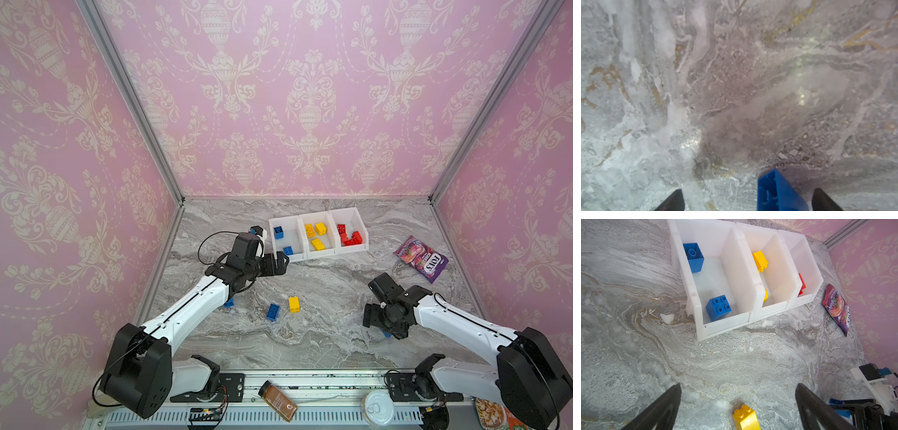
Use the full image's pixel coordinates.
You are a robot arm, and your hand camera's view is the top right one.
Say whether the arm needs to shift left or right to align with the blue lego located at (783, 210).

right

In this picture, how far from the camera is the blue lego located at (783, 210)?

7.1 cm

